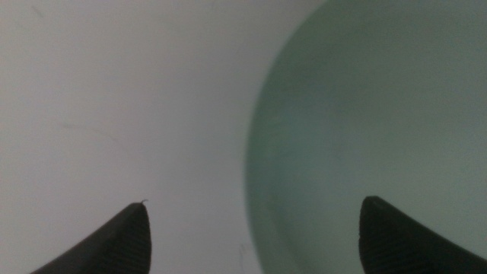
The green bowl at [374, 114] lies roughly 8.3 centimeters from the fingertips.
